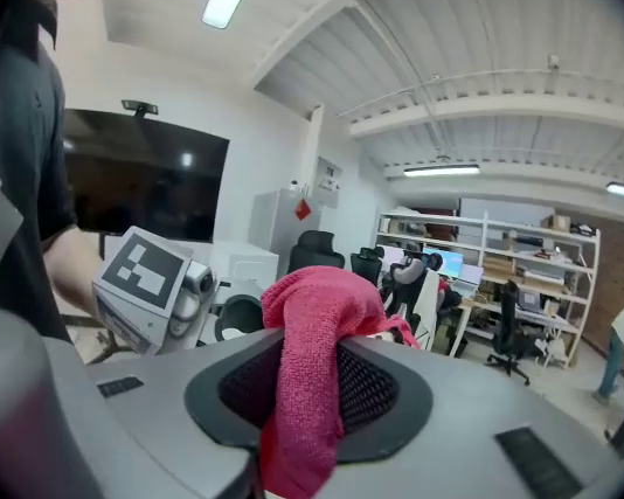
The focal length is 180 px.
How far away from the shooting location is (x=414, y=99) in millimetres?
1477

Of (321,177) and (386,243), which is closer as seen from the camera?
(321,177)

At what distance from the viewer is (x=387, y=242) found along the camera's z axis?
338.7cm

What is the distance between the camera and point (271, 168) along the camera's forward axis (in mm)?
1857

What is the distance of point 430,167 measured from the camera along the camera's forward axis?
2.19 metres

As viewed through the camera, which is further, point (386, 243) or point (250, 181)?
point (386, 243)

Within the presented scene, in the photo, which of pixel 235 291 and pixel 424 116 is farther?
pixel 424 116

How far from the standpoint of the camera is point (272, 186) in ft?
6.26

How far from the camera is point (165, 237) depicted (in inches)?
34.41

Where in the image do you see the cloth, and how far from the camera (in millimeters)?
(309, 380), 75 millimeters

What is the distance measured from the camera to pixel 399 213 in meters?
3.20

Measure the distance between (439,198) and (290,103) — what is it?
348.5cm

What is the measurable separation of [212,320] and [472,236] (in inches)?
197.63

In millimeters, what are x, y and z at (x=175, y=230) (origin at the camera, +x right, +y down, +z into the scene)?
(-825, -109, 911)

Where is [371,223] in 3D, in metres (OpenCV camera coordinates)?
(1.105, -0.479, 3.188)

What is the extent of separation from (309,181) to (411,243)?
236.4 cm

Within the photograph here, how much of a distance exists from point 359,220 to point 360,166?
89.8 centimetres

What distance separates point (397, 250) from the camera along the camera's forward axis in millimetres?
2620
